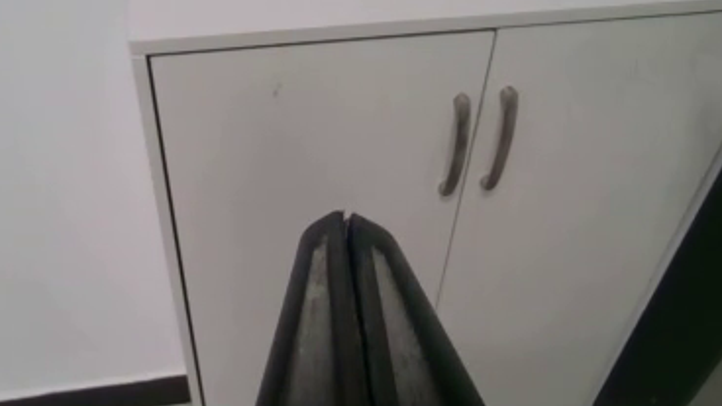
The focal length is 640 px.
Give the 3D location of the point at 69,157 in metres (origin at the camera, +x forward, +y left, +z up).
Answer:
(0.746, 0.348, 0.054)

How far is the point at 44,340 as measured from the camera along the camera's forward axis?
904 millimetres

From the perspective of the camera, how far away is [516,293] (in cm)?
67.1

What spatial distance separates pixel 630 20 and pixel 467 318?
31.6cm

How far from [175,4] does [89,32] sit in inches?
10.77

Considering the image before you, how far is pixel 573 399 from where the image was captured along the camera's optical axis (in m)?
0.841

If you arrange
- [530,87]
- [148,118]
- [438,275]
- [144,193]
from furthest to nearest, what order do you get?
[144,193]
[438,275]
[530,87]
[148,118]

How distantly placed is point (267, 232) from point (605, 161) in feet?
0.987

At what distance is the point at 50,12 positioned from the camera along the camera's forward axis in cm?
64.8

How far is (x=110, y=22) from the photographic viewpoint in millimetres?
667

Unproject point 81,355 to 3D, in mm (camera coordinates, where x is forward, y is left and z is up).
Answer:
(944, 434, -237)

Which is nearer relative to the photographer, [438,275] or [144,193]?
[438,275]

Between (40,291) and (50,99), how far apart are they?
298 millimetres

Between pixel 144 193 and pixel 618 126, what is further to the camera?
pixel 144 193

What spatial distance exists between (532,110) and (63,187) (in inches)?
21.81

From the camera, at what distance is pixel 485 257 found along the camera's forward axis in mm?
626

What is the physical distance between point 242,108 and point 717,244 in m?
0.669

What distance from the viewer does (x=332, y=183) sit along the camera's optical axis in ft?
1.683

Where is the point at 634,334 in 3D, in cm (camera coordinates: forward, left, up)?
(100.0, -40.8, -20.1)

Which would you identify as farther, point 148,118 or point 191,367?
point 191,367

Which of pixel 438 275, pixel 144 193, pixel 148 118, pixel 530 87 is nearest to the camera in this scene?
pixel 148 118

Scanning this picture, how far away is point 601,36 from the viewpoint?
50.7cm

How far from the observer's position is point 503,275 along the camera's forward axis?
2.123 ft
